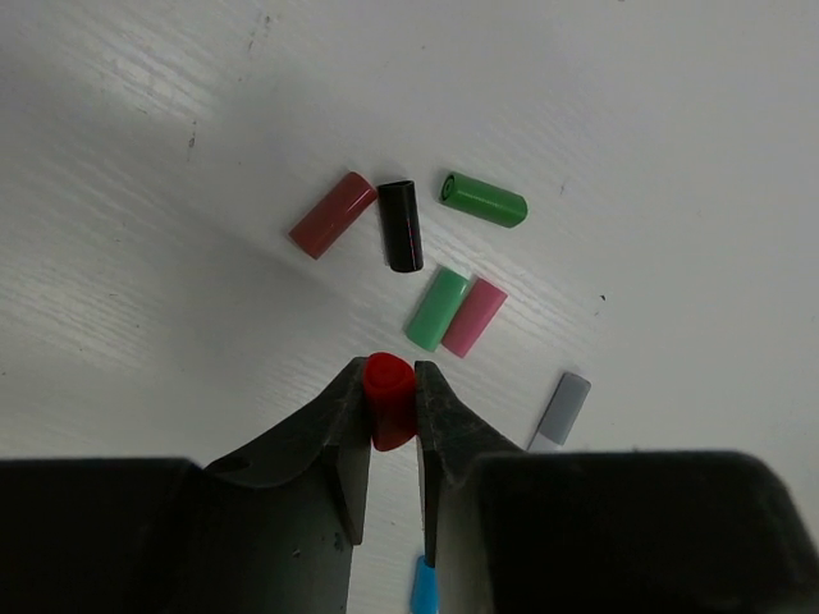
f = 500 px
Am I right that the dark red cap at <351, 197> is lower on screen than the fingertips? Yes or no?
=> no
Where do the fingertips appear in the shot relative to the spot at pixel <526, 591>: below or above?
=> above
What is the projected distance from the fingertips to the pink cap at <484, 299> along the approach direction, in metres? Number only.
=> 0.043
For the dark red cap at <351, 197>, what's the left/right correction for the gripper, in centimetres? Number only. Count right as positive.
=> -1.4
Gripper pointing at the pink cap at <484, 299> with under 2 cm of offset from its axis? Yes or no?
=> no
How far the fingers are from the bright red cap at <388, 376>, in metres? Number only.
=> 0.029
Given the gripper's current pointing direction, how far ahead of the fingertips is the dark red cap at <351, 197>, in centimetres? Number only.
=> 4.9
